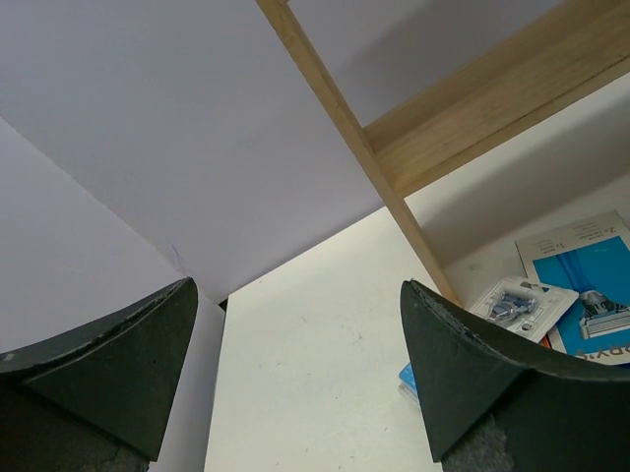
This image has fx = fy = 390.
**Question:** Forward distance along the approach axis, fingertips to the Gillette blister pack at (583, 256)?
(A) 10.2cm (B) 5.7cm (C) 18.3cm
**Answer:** (C) 18.3cm

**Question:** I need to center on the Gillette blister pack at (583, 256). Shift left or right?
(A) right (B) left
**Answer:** (A) right

